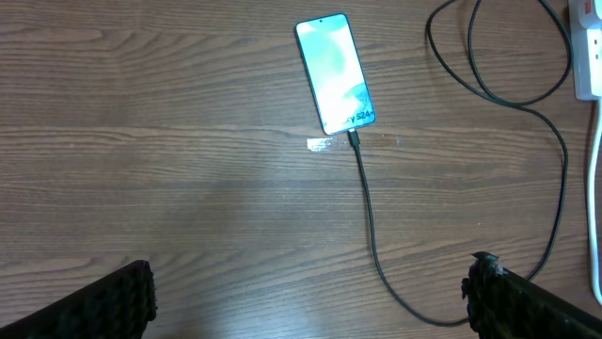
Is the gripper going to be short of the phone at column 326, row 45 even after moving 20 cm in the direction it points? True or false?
True.
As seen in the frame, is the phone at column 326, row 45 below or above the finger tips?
Above.
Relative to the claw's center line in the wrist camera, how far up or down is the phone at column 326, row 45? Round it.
Up: 4 cm.
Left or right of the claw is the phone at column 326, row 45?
Right.
